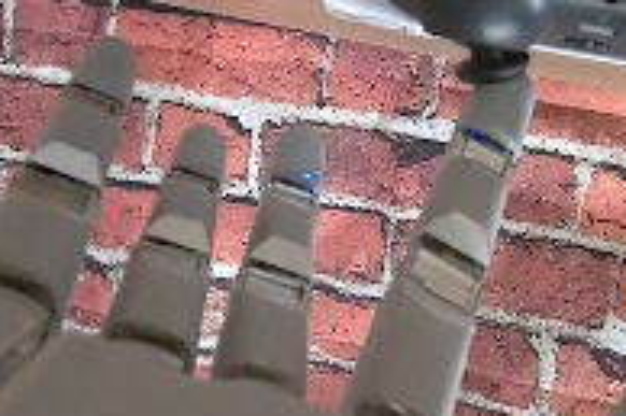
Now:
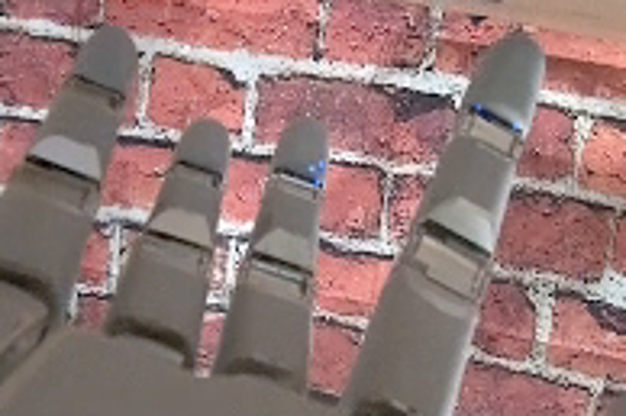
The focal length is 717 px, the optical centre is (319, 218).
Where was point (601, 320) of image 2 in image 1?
[605, 368]
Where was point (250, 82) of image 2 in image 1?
[254, 129]
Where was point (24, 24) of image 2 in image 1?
[33, 71]
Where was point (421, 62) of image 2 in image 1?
[423, 110]
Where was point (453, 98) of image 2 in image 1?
[453, 138]
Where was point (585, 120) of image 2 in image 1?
[587, 168]
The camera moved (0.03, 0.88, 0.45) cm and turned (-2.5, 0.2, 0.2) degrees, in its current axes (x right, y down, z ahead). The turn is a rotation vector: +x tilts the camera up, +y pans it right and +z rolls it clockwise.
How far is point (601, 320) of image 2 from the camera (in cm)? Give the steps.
Same point in image 1: (605, 368)
Lens distortion: small, but non-square pixels can throw off triangulation
Estimated depth ~ 58.4 cm
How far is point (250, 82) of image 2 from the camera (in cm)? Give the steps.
Same point in image 1: (254, 129)
Lens distortion: small, but non-square pixels can throw off triangulation
Estimated depth ~ 60.7 cm
